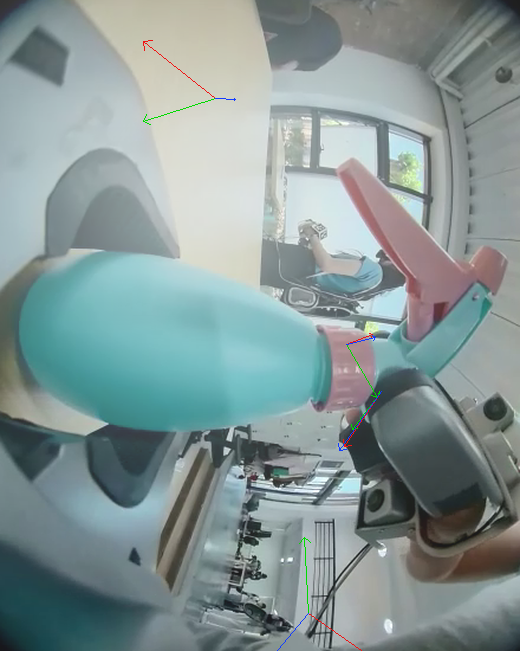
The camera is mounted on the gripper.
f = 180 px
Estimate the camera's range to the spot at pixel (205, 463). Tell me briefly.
Looks like 6.2 feet.
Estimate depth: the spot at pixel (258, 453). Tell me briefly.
9.4 feet.
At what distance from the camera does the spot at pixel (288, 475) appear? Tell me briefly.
Close to 8.5 feet.
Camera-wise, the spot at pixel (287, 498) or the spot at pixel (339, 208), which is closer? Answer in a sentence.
That would be the spot at pixel (339, 208).
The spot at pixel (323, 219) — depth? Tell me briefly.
Maybe 6.3 feet.
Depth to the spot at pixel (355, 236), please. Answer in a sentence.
The depth is 6.2 feet.
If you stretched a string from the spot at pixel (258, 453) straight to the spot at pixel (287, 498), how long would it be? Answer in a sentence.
I get 13.2 feet.
